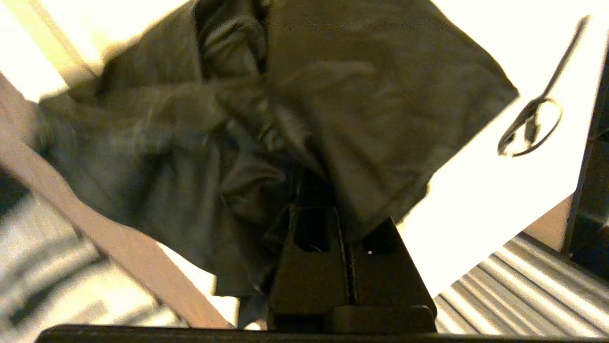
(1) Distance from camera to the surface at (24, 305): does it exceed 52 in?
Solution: no
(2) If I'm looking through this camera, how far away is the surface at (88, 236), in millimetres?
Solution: Approximately 591 mm.
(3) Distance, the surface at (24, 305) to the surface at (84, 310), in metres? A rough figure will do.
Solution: Around 0.10 m, point to point.
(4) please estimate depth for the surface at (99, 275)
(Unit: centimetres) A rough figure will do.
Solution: About 63 cm from the camera.
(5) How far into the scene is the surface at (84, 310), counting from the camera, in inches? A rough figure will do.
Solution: Around 25 in.
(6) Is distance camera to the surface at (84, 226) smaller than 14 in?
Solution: no
